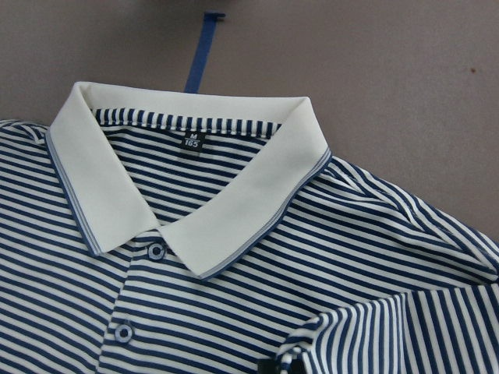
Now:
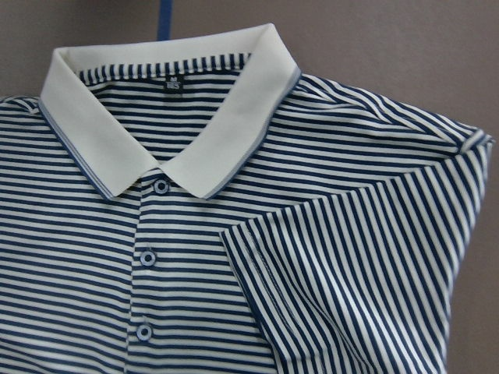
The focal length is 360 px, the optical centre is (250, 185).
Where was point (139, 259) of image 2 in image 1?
[114, 332]
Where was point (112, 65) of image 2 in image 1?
[132, 109]
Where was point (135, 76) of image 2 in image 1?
[153, 125]
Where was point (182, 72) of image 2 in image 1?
[204, 130]
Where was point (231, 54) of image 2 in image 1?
[259, 122]
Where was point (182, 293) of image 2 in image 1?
out of view
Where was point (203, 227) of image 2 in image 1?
[194, 307]
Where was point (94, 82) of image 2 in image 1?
[109, 124]
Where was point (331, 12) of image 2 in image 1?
[374, 97]
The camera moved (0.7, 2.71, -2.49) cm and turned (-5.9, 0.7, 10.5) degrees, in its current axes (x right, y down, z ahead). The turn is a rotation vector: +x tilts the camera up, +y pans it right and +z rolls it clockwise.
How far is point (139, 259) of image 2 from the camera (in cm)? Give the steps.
Same point in image 1: (114, 332)
Lens distortion: small
With the camera's turn undone = (114, 332) rotated by (5.9, -0.7, -10.5) degrees = (139, 313)
Parallax in y = 313 − 259 = 54 px
Pixels from centre = 313 − 185 = 128 px
Depth = (focal length × move down − pixels from centre × move ahead) ÷ parallax = (360 × 2.71 − 128 × (-2.49)) ÷ 54 = (975.6 − (-318.72)) ÷ 54 = 1294.32 ÷ 54 = 24.0 cm
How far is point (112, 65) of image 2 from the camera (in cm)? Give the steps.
Same point in image 1: (132, 109)
Lens distortion: small
With the camera's turn undone = (132, 109) rotated by (5.9, -0.7, -10.5) degrees = (108, 93)
Parallax in y = 93 − 65 = 28 px
Pixels from centre = 93 − 185 = -92 px
Depth = (focal length × move down − pixels from centre × move ahead) ÷ parallax = (360 × 2.71 − (-92) × (-2.49)) ÷ 28 = (975.6 − 229.08) ÷ 28 = 746.52 ÷ 28 = 26.7 cm
